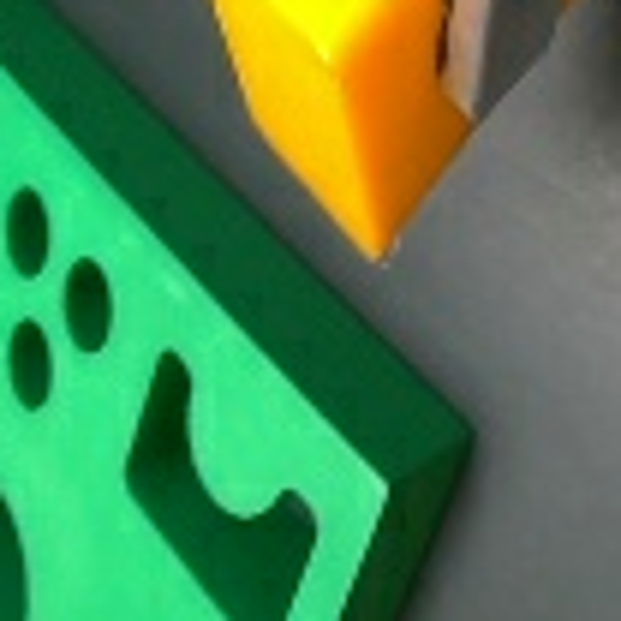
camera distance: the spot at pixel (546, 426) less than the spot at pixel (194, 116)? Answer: Yes
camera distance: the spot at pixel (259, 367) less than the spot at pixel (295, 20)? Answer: No
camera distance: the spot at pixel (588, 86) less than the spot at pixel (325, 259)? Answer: Yes
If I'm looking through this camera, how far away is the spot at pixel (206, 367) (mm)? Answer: 262
